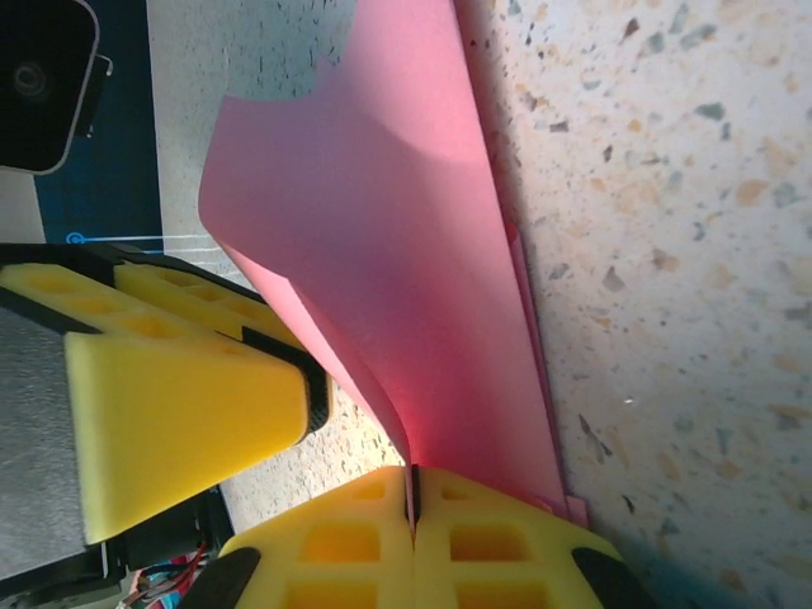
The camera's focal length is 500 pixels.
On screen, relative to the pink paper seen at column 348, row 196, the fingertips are lower.
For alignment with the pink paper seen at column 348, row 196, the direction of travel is left.
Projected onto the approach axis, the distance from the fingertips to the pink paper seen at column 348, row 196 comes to 42 mm.
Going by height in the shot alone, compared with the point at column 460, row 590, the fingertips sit higher.
